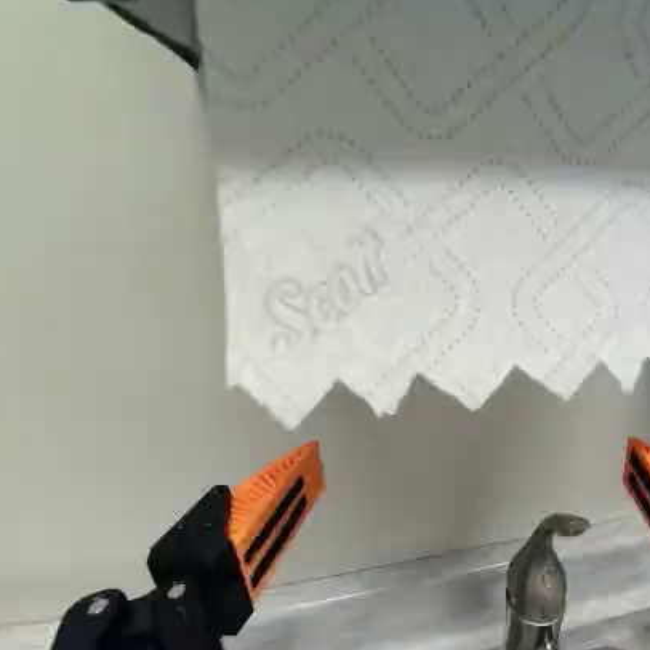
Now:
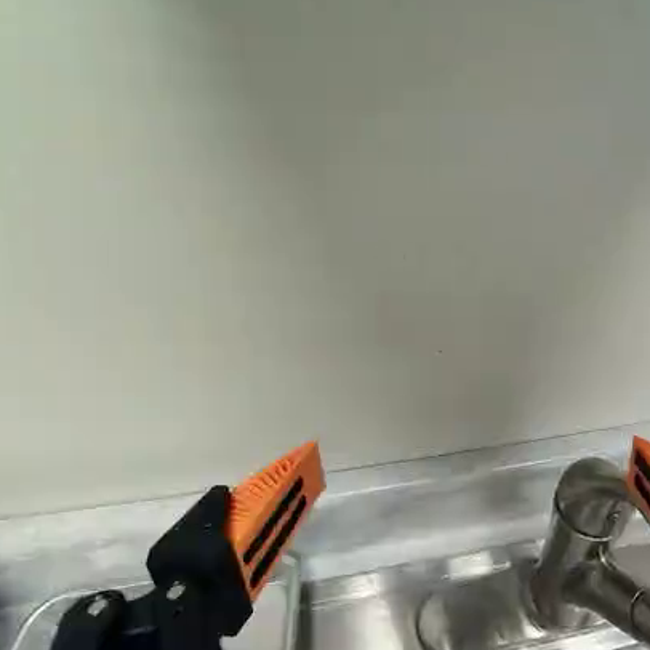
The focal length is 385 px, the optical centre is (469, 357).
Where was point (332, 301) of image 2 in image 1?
[332, 425]
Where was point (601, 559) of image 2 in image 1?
[547, 646]
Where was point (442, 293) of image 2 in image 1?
[416, 418]
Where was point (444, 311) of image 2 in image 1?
[417, 431]
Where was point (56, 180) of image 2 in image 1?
[152, 342]
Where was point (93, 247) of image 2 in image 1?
[162, 386]
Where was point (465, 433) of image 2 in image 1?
[432, 538]
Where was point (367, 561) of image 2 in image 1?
out of view
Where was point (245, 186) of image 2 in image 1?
hidden
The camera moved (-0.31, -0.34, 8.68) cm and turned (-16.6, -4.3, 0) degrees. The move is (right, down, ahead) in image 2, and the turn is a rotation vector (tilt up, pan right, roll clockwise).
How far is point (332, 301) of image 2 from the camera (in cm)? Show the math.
In image 1: (332, 425)
Lens distortion: small
Without the rotation = (332, 425) rotated by (16.6, 4.3, 0) degrees = (365, 312)
Parallax in x = 365 - 332 = 33 px
Pixels from centre = 365 - 469 = -104 px
Depth = (focal length * move right - pixels from centre * move ahead) / parallax = (385 * (-0.31) - (-104) * 8.68) / 33 = (-119.35 - (-902.72)) / 33 = 783.37 / 33 = 23.7 cm
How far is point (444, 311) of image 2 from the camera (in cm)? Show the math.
In image 1: (417, 431)
Lens distortion: small
Without the rotation = (417, 431) rotated by (16.6, 4.3, 0) degrees = (447, 318)
Parallax in y = 318 - 311 = 7 px, too small to triangulate
Estimated depth: about 26.3 cm
